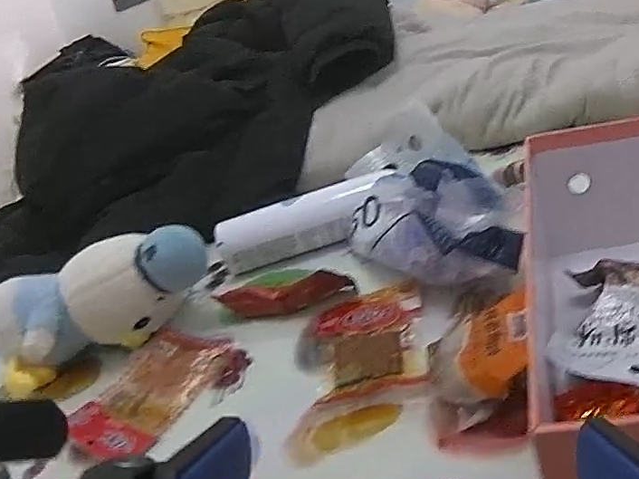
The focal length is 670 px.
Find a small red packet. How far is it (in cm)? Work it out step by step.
Location: (285, 289)
Opposite edges: (218, 303), (356, 288)
Span in pixels = √((356 - 218)² + (303 - 288)²) = 139 px
Actual span ≈ 13.4 cm
Depth = focal length · actual span / span in pixels = 670 · 13.4 / 139 = 64.6 cm
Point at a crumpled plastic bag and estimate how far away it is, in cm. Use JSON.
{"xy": [441, 234], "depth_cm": 54.3}
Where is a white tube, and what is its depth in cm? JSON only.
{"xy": [294, 234], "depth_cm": 69.3}
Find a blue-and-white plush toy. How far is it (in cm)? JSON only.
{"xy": [95, 289], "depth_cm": 58.9}
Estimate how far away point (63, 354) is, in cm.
60.7
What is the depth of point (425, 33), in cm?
104.3
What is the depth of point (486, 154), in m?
0.823
